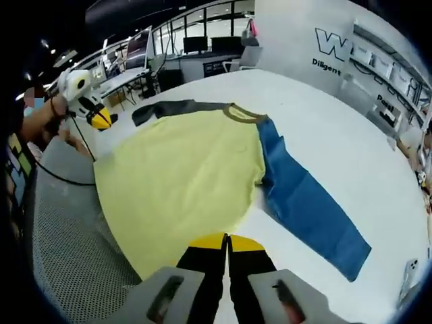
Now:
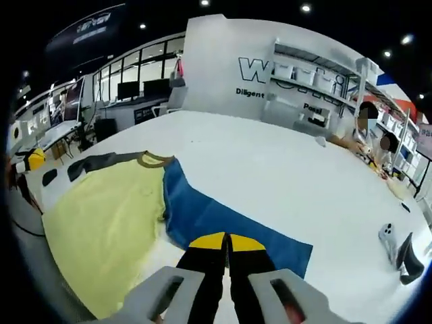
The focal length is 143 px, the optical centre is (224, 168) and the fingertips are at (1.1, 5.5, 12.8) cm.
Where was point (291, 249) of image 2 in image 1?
[358, 245]
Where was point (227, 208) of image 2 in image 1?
[318, 184]
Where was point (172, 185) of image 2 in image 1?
[270, 148]
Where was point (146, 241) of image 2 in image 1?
[240, 206]
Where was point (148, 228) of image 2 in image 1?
[243, 191]
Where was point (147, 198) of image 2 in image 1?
[240, 156]
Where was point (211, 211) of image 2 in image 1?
[305, 185]
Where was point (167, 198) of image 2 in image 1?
[267, 162]
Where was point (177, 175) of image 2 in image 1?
[275, 138]
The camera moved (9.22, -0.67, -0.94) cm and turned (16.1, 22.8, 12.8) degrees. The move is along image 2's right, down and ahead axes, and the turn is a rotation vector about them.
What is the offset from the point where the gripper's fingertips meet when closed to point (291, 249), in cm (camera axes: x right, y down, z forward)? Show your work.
Same point in image 1: (358, 245)
Lens distortion: too large to triangulate
Depth by eye ≈ 20.8 cm
Right of the camera ≈ 12.2 cm
Down from the camera ≈ 14.5 cm
Offset = (right, down, depth) − fingertips = (12.2, 14.5, 20.8) − (1.1, 5.5, 12.8) = (11.1, 9.0, 8.0) cm
Is that point where the fingertips would close? no
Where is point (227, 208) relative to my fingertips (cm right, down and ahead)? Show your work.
Same point in image 1: (318, 184)
Lens distortion: too large to triangulate
Depth by eye ≈ 28.5 cm
Right of the camera = (x − centre x) × depth / focal length = (227 − 224) × 28.5 / 143 = 0.6 cm
Down from the camera = (y − centre y) × depth / focal length = (208 − 168) × 28.5 / 143 = 8.0 cm
Offset = (right, down, depth) − fingertips = (0.6, 8.0, 28.5) − (1.1, 5.5, 12.8) = (-0.5, 2.5, 15.7) cm
Is that point where the fingertips would close? no
